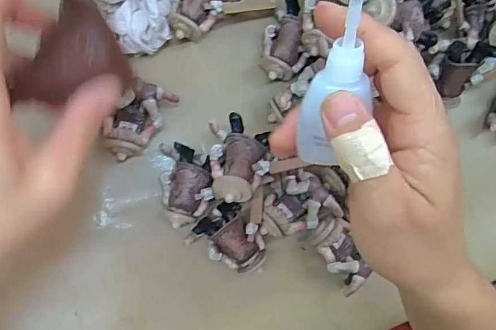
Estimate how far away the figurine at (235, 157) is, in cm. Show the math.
Edges: (237, 113), (236, 203)
Real span ≈ 6.5 cm
Span in the image = √((237 − 236)² + (203 − 113)²) = 90 px
Focal length ≈ 430 px
Distance from the camera = focal length × real span ÷ span in the image = 430 × 6.5 ÷ 90 = 31.1 cm
